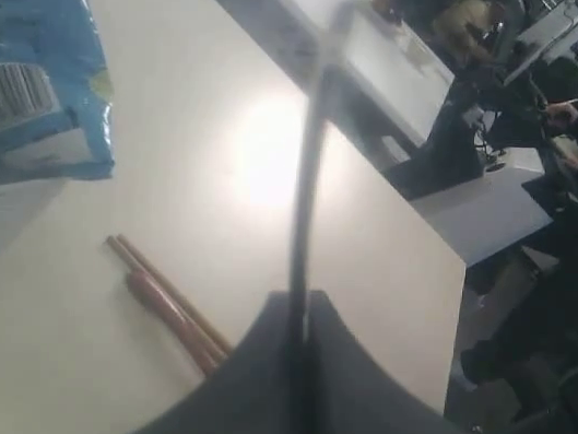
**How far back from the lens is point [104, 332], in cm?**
34.1 centimeters

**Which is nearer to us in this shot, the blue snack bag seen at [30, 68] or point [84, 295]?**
the blue snack bag seen at [30, 68]

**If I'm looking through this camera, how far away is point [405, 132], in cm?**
124.3 centimeters

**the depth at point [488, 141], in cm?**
209.3 centimeters

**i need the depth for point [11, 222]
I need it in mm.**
284 millimeters

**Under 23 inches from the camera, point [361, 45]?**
no

